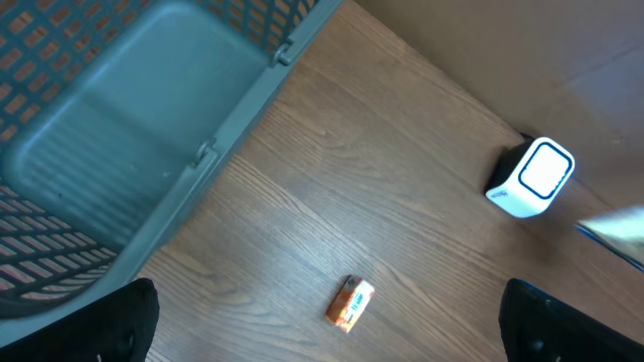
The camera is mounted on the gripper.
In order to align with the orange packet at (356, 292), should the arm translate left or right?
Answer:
Right
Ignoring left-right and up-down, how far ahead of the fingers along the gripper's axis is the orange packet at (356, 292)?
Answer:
0.282 m
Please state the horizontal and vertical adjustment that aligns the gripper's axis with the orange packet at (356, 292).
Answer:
Right 0.047 m and down 0.277 m
